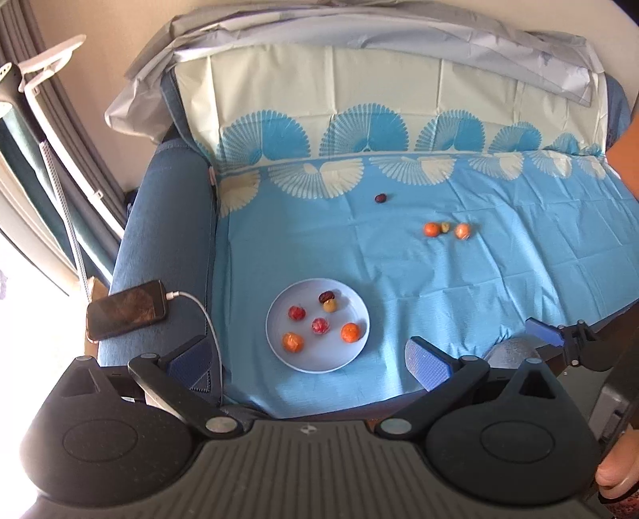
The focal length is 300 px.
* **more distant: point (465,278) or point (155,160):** Point (155,160)
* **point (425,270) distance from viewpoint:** 63 cm
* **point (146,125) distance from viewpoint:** 66 cm
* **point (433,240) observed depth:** 67 cm
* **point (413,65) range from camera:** 64 cm
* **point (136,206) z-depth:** 59 cm
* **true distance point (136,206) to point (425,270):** 67 cm
